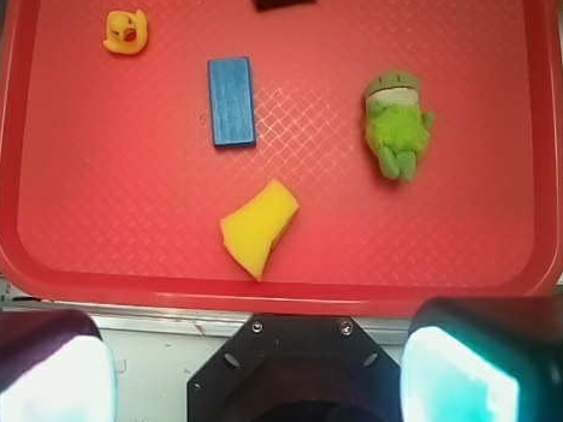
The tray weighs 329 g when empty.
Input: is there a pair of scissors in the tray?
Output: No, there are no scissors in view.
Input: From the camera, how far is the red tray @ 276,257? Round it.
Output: ~28 cm
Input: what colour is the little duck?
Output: Yellow
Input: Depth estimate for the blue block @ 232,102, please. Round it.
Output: ~28 cm
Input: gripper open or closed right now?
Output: The gripper is open.
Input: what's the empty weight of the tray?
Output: The tray weighs 329 g empty.
